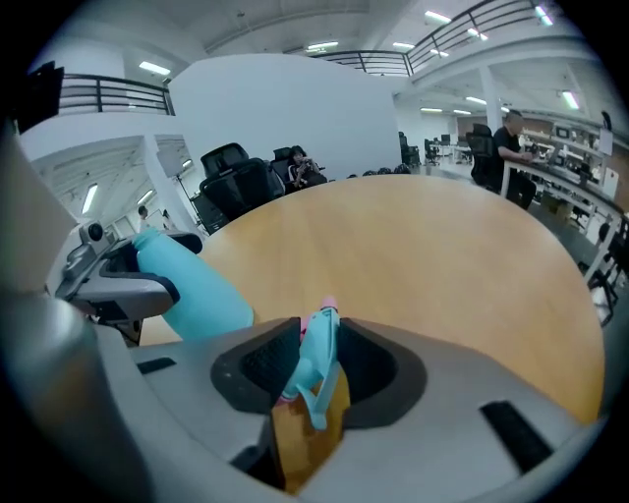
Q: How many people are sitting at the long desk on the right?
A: One person is sitting there.
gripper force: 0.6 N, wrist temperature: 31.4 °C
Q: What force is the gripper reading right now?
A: The gripper force reads 0.6 N.
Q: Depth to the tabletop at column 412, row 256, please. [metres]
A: About 0.196 m.
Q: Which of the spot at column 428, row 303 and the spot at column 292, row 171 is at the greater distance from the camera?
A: The spot at column 292, row 171.
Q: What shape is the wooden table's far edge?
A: It is curved and rounded.
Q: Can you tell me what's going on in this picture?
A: A gripper holds a small light-blue and pink object over a wooden table, while another gripper on the left grasps a light-blue cylinder-like item, in a bright open office with people and chairs in the background.
